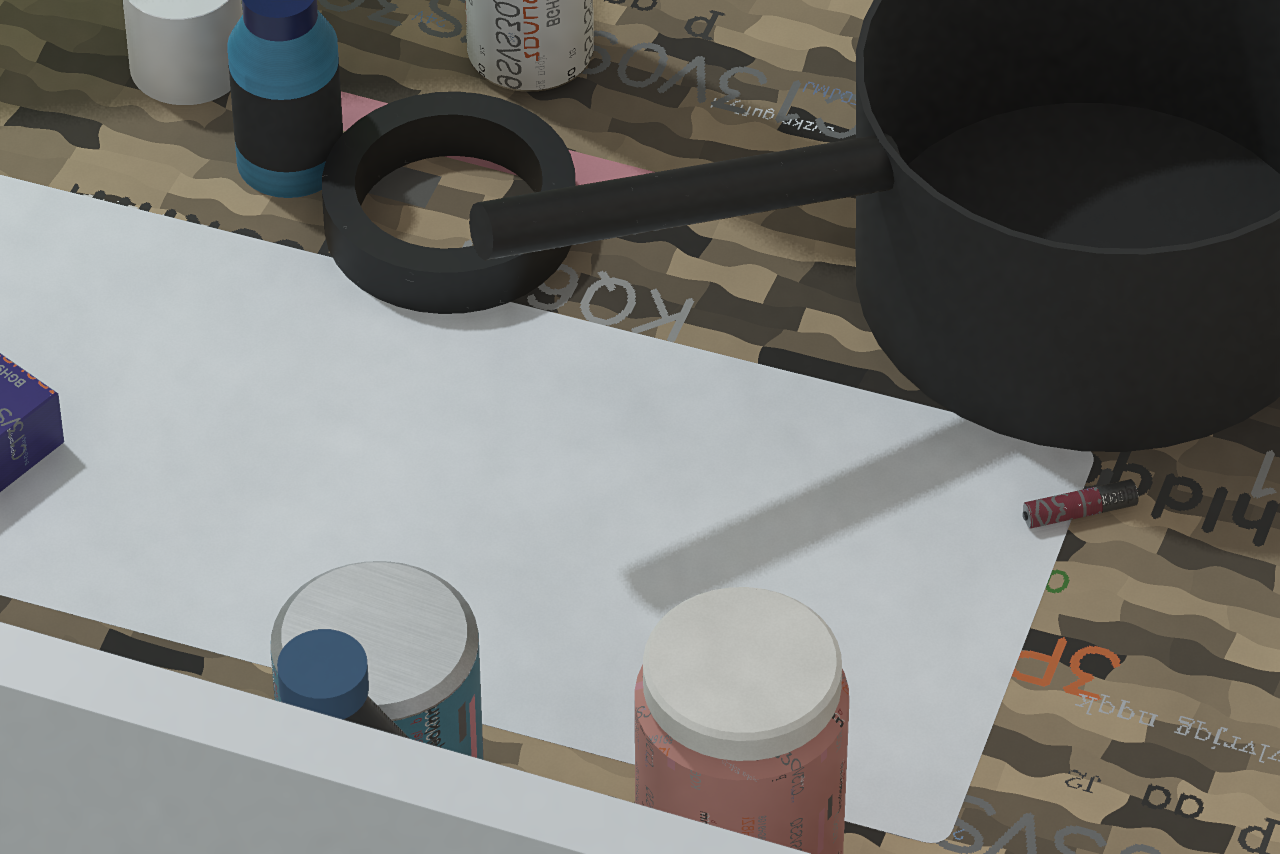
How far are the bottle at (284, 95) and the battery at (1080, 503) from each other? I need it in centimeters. ~36 cm
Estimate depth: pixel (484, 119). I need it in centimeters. Estimated at 222 cm.
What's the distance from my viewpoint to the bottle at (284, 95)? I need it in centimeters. 218 cm.
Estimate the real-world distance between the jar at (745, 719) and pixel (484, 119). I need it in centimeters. 43 cm
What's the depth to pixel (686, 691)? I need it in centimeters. About 188 cm from the camera.
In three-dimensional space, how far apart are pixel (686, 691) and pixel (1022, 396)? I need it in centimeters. Estimated: 29 cm.
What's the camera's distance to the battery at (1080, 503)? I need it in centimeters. Close to 210 cm.
